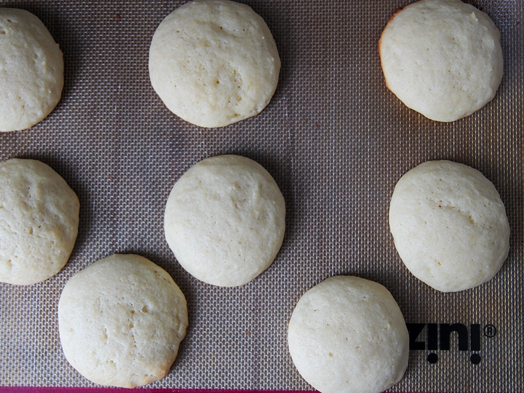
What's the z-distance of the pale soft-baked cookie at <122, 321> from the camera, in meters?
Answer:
0.273 m
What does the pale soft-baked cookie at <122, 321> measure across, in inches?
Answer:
2.6 in
